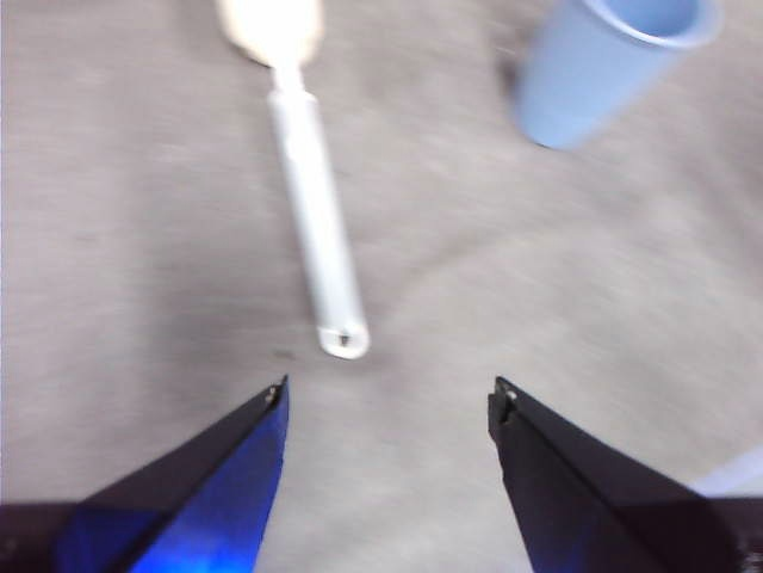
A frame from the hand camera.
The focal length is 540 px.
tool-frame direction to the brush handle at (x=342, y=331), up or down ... Down.
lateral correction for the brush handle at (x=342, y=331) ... Left.
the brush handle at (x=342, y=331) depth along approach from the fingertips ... 0.145 meters.
